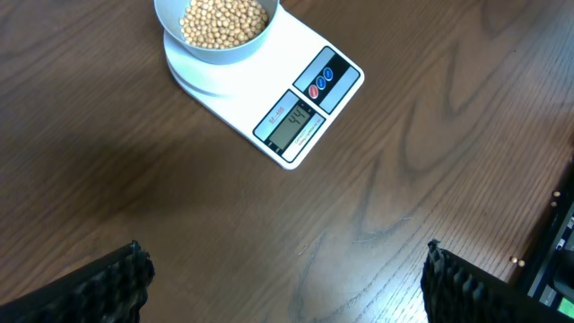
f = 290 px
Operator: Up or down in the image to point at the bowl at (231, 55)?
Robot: Up
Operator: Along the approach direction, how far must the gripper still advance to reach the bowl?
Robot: Around 9.3 inches
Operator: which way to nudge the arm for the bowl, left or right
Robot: Left
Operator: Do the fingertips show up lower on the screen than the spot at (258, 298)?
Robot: No
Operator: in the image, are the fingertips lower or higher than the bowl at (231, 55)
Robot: Lower
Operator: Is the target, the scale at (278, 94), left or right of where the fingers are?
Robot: Left
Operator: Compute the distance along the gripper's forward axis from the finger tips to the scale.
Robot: Around 10.2 inches
